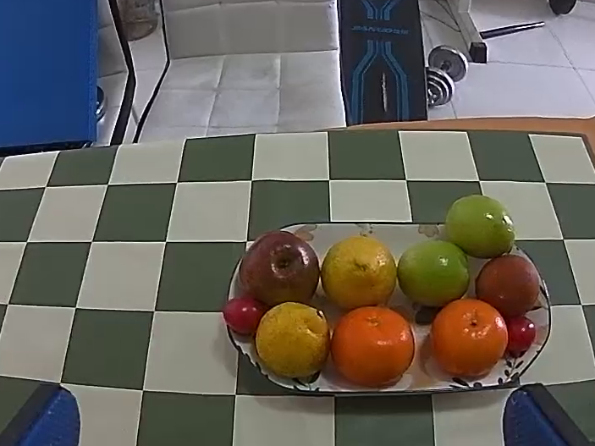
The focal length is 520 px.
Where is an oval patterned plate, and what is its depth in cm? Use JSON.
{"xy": [283, 379], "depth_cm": 38.5}
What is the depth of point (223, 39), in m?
1.12
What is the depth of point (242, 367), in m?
0.42
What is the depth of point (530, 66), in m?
1.78
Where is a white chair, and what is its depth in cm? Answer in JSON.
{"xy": [241, 0], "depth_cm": 105.4}
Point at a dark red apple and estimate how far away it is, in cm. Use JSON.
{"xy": [279, 268], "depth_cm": 40.0}
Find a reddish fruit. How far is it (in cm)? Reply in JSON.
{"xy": [506, 285], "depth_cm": 39.0}
